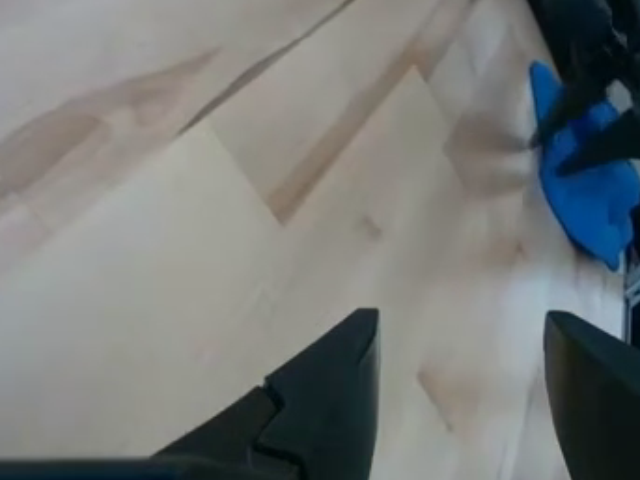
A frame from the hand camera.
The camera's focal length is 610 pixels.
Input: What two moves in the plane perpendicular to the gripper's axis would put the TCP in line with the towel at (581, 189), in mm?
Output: 121mm to the right and 73mm down
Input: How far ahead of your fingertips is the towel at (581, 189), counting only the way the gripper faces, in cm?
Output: 34.9cm
